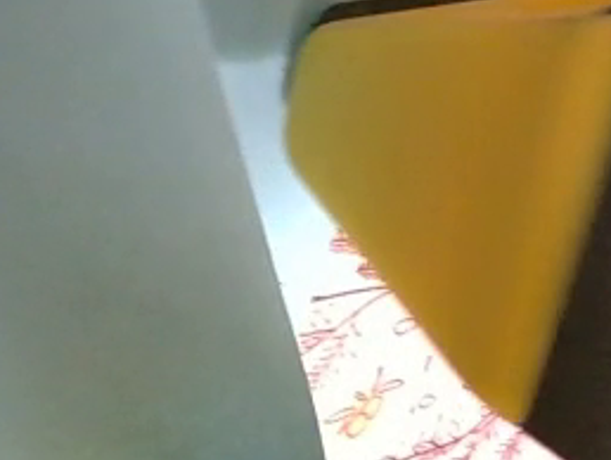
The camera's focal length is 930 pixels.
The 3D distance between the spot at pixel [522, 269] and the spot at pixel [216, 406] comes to 1.5 in.
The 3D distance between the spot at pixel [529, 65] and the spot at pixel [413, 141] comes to 0.6 in.
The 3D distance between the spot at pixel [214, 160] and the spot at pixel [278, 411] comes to 1.1 in.
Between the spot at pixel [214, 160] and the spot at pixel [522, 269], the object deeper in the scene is the spot at pixel [214, 160].
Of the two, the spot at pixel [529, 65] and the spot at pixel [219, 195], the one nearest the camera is the spot at pixel [529, 65].
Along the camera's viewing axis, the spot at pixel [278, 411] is 4.0 in out.
